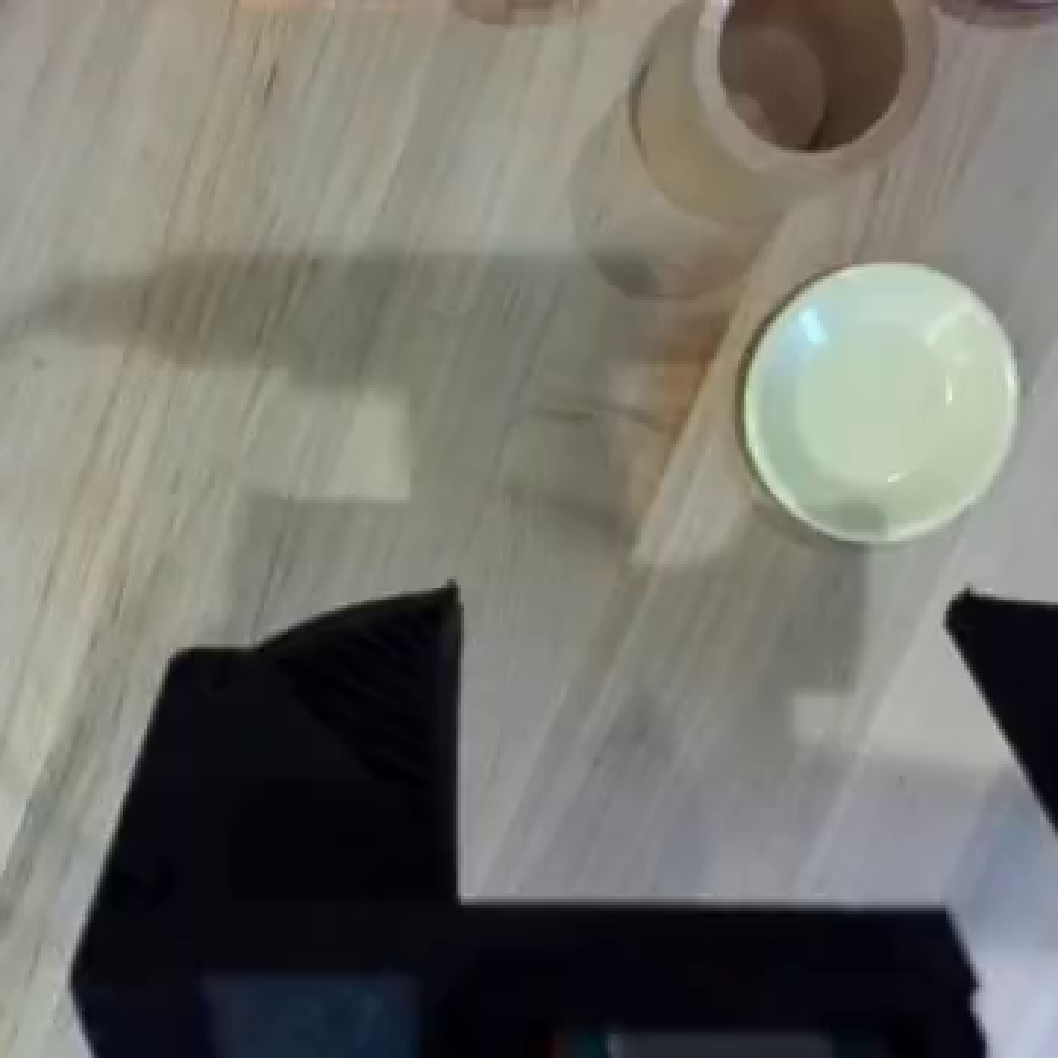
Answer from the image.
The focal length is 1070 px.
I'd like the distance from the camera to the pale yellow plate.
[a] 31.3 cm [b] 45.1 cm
a

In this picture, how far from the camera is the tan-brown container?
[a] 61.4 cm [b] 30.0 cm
b

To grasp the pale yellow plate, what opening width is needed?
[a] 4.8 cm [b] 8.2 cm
b

